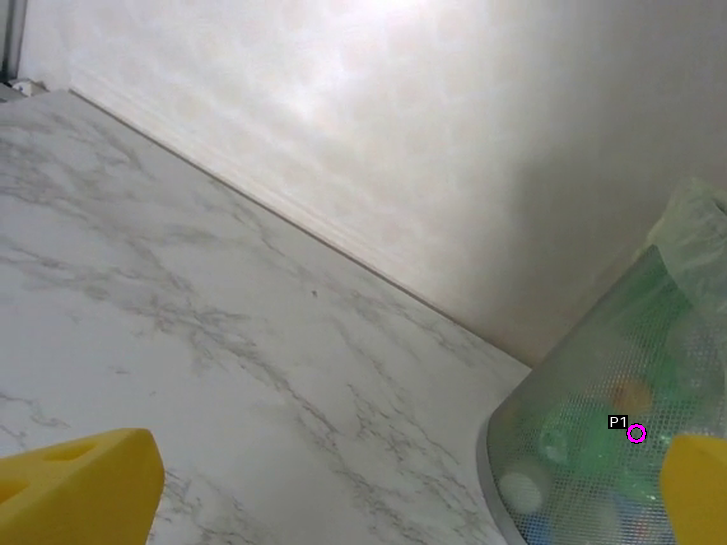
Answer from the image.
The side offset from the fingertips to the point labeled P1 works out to 15.1 cm to the right.
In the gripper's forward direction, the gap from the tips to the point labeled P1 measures 18.1 cm.
